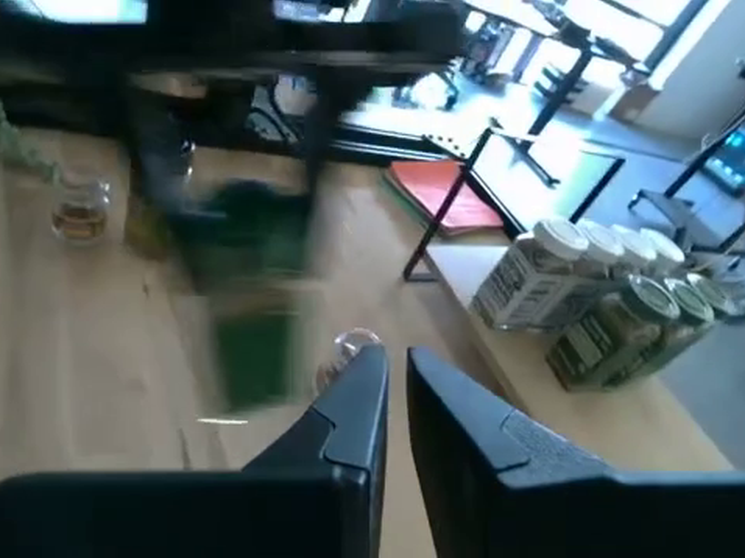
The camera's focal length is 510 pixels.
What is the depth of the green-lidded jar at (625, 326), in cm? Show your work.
Physical size: about 11.1 cm
Endpoints: (564, 384), (664, 290)
Size in pixels = sqrt((664 - 564)^2 + (384 - 290)^2) = 137 px
Distance = focal length * physical size / size in pixels = 510 * 11.1 / 137 = 41.3 cm
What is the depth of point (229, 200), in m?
0.193
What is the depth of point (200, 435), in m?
0.338
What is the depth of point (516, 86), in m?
4.023
